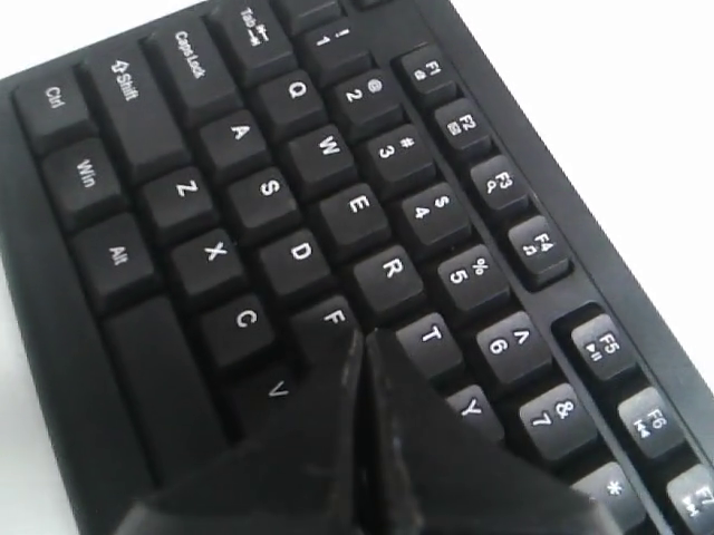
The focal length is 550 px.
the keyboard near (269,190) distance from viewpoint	14.1 centimetres.
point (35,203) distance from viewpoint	14.2 centimetres.
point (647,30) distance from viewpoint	18.9 centimetres.
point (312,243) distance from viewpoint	13.6 centimetres.
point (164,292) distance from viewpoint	13.5 centimetres.
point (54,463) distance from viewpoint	13.5 centimetres.
